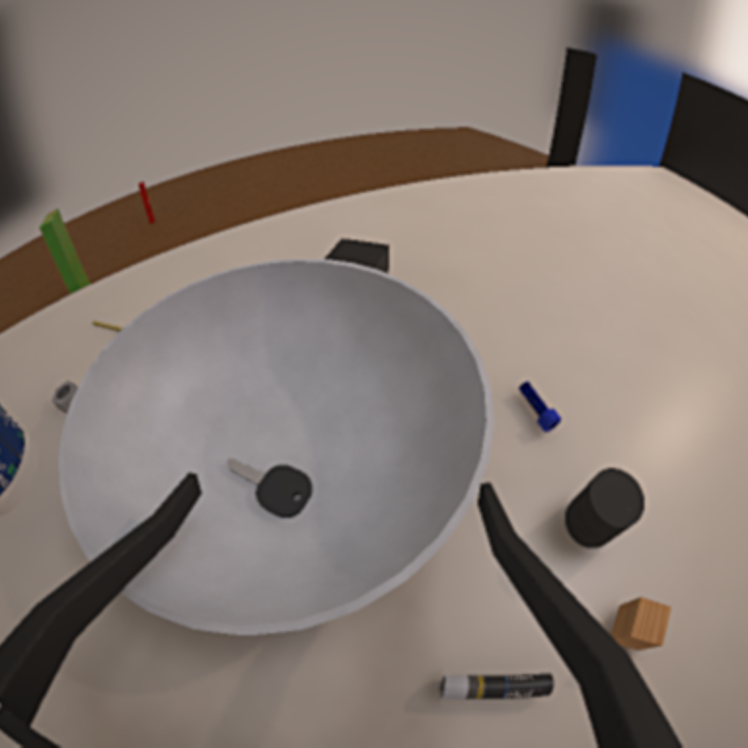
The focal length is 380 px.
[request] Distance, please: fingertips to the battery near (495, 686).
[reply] 9.9 cm
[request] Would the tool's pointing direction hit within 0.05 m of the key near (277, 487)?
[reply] yep
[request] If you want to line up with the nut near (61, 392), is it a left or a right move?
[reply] left
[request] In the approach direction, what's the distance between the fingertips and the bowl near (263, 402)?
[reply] 7.8 cm
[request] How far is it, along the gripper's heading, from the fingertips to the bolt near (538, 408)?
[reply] 7.3 cm
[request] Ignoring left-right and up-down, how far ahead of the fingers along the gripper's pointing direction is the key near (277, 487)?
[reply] 3.0 cm
